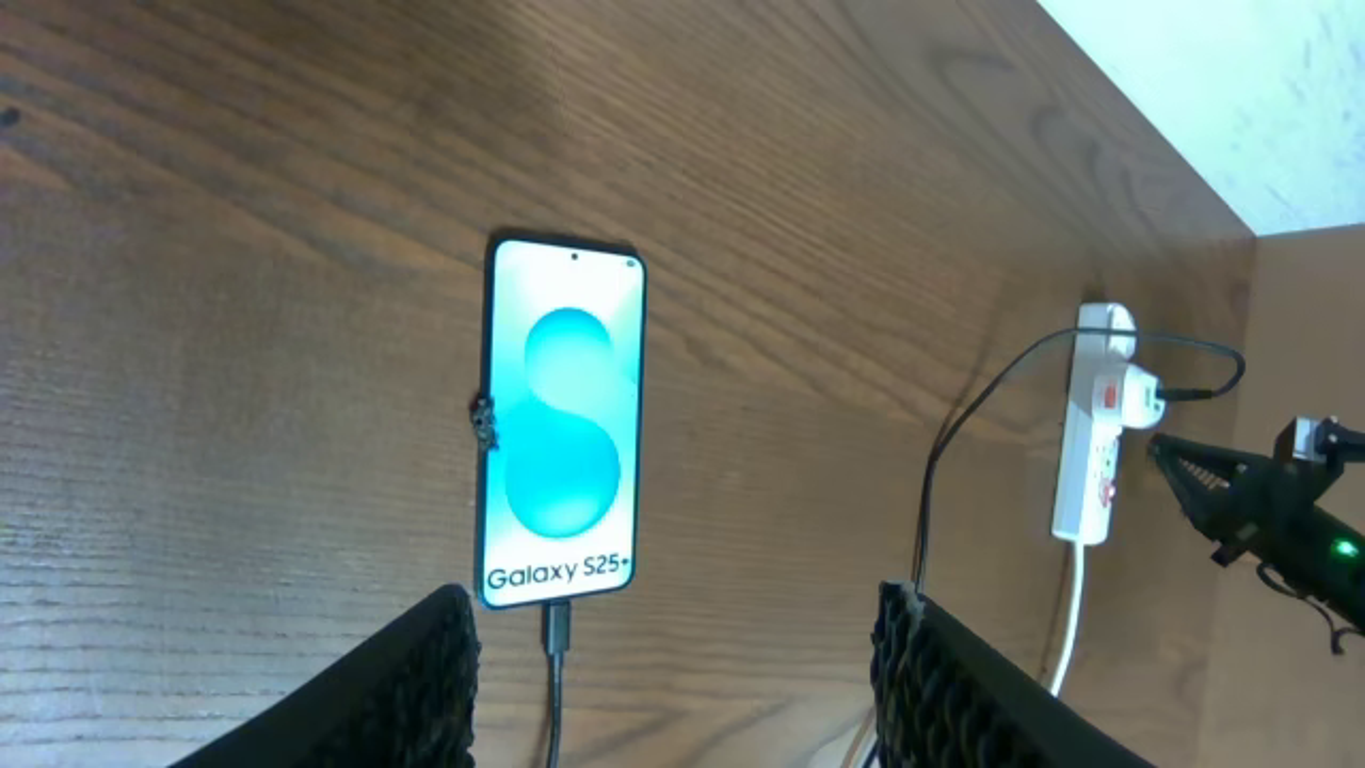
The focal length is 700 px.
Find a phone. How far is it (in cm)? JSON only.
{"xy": [561, 280], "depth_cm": 30.1}
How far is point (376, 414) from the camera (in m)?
0.267
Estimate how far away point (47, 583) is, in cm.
21.3
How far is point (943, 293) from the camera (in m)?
0.482
